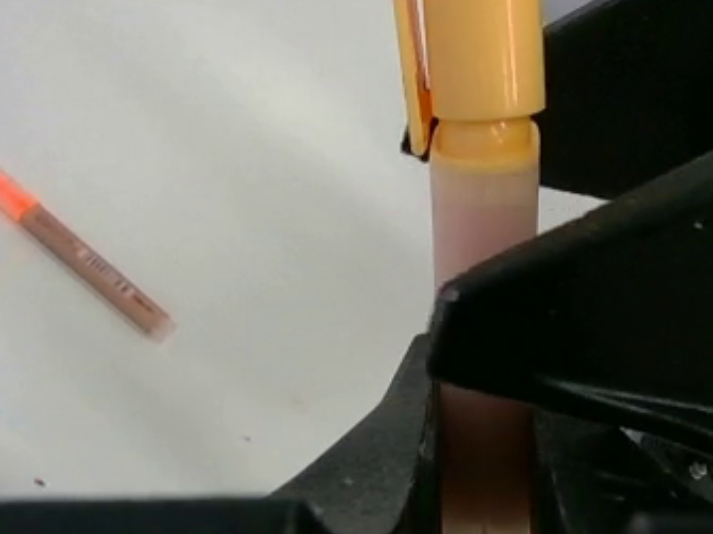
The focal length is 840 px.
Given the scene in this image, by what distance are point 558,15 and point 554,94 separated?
0.681 m

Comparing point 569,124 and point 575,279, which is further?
point 569,124

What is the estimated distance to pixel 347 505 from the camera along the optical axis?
0.079m

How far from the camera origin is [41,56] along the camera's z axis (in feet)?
1.479

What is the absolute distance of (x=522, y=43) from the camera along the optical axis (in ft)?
0.315

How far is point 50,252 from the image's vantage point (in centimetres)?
39.0

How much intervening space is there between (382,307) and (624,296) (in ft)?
1.218

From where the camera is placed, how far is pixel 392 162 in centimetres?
52.8

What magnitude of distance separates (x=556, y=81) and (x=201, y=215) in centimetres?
30.9

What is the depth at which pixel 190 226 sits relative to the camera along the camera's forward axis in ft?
1.412

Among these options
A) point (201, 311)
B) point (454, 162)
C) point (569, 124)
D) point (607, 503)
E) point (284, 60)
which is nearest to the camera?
point (607, 503)

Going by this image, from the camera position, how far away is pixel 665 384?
3.53 inches

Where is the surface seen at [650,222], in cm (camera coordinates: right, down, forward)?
(3.0, -0.5, 8.1)

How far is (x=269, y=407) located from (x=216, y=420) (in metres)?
0.026

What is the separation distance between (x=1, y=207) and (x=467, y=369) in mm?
344

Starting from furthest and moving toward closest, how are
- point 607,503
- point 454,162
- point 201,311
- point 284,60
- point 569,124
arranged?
1. point 284,60
2. point 201,311
3. point 569,124
4. point 454,162
5. point 607,503

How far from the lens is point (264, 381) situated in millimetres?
399

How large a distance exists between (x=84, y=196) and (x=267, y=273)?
0.092 m

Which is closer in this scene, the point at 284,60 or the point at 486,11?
the point at 486,11

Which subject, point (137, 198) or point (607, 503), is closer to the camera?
point (607, 503)

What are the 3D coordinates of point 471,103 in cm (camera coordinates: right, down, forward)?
(1.4, -2.0, 9.8)

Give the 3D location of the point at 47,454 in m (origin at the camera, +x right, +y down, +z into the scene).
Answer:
(-0.116, 0.071, 0.342)

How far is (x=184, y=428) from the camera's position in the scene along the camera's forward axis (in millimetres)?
371
